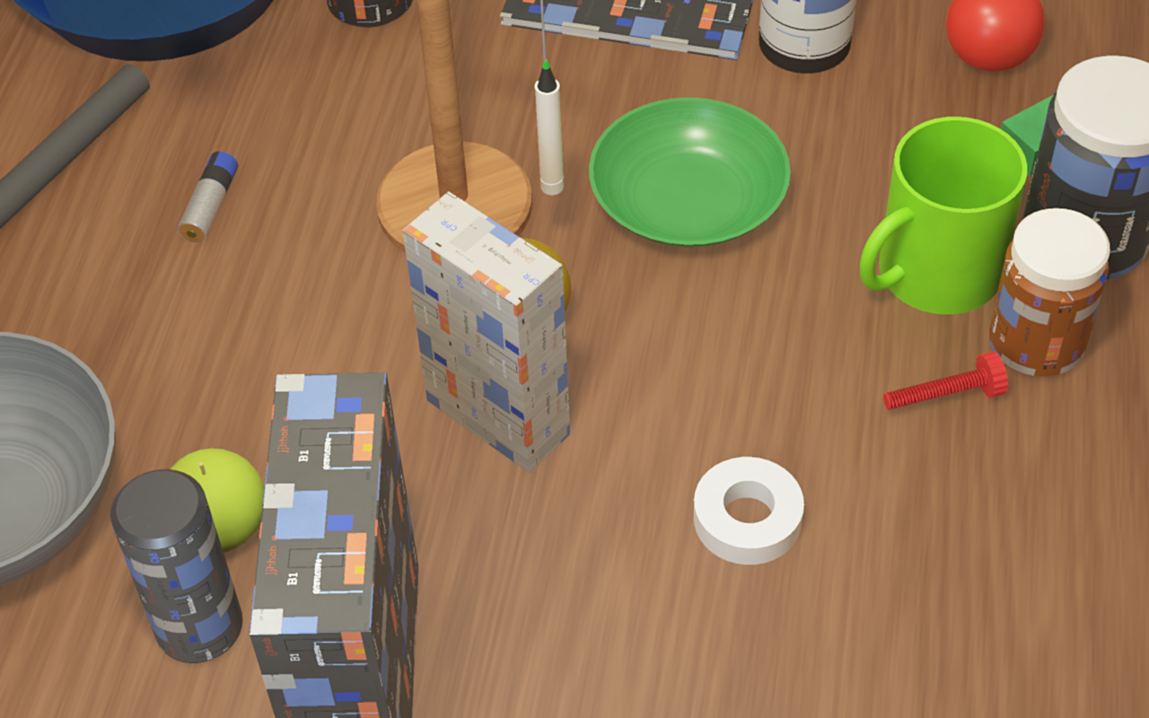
Q1. what is distance of the spot at pixel (476,331) to the camera
Report lengths in meters. Digits only.
A1. 1.18

Q2. What's the camera's distance to the marker at pixel (549,131), in meters? Digits only.
A2. 1.26

Q3. When you look at this photo, can you tell me which of the two, the box at pixel (335,554) or the spot at pixel (524,418), is positioned farther away from the camera that took it?
A3. spot at pixel (524,418)

Q4. Which is more close to camera, the can at pixel (178,564) or the spot at pixel (888,338)?
A4. can at pixel (178,564)

Q5. Kindly provide the distance between the marker at pixel (549,131) and the can at pixel (178,564). Report lengths in meters. Digits only.
A5. 0.37

Q6. What's the camera depth reading for the spot at pixel (50,591), in meters? Digits only.
A6. 1.21

Q7. the spot at pixel (665,580) or the spot at pixel (306,560) nearer to camera
A7. spot at pixel (306,560)

